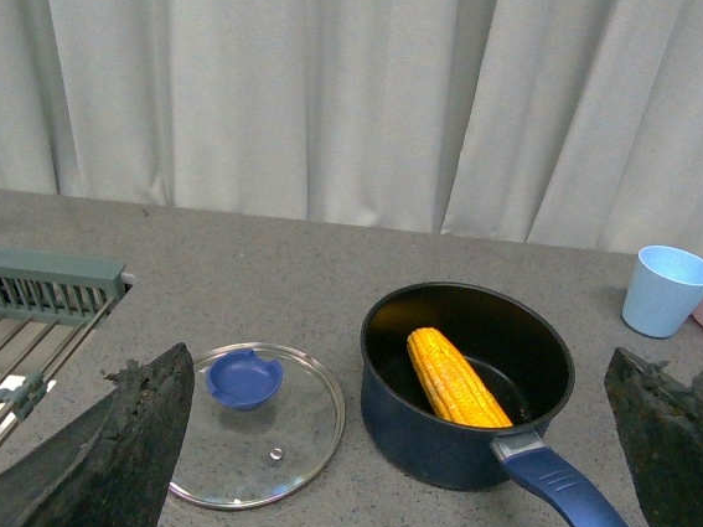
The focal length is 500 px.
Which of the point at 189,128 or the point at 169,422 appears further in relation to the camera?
the point at 189,128

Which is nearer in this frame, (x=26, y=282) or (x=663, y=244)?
(x=26, y=282)

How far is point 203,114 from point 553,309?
513mm

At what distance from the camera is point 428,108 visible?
2.029ft

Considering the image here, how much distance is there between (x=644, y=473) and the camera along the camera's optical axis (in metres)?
0.086

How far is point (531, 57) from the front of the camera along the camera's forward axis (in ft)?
1.890

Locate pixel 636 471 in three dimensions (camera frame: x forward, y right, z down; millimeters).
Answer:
(88, 52, 38)

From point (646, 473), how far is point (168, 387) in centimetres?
8.5

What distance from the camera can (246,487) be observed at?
36.9 cm

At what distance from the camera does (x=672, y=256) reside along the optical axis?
559mm

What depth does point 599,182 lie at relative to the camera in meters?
0.654

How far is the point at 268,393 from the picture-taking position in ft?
1.263

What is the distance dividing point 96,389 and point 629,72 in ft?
2.163

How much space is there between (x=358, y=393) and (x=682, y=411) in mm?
397

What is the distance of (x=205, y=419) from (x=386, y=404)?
16.4 centimetres

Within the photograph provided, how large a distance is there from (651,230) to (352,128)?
442mm

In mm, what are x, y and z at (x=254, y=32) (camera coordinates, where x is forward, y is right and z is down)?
(596, -116, -277)

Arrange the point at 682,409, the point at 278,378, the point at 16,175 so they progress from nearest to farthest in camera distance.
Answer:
the point at 682,409 → the point at 278,378 → the point at 16,175

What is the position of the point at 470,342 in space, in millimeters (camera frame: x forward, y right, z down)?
(481, 116, 77)

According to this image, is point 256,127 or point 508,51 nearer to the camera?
point 508,51

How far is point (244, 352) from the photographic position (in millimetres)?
416

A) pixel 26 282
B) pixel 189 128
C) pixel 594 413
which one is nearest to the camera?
pixel 594 413

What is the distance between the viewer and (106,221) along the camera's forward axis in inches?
27.73
